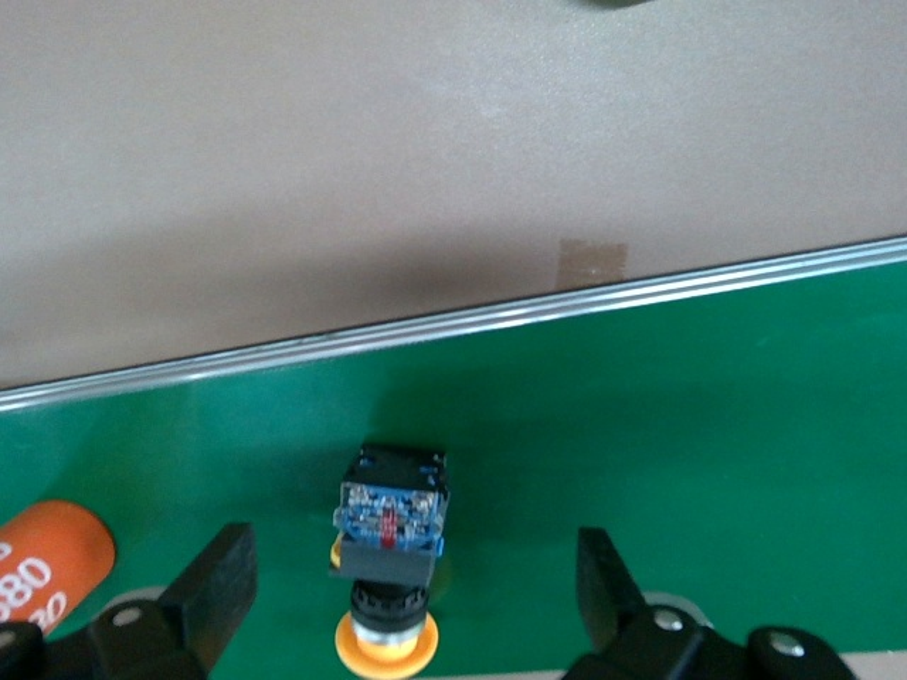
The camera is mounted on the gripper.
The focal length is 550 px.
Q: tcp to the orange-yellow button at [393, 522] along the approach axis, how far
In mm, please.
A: 19 millimetres
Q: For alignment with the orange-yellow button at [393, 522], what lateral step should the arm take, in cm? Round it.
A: left 1 centimetre
